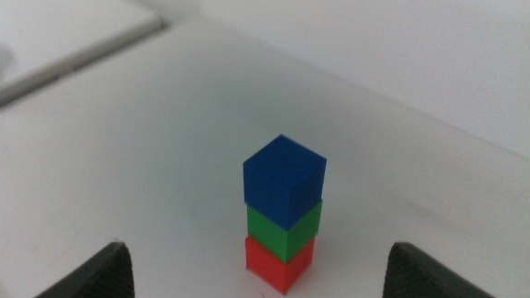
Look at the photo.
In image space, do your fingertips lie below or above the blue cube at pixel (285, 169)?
Below
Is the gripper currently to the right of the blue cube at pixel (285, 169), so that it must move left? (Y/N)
N
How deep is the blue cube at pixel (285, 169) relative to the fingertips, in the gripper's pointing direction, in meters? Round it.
0.22m
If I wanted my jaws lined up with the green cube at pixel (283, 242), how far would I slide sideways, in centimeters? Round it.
Right: 3cm
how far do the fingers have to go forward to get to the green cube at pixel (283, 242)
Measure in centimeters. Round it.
22cm
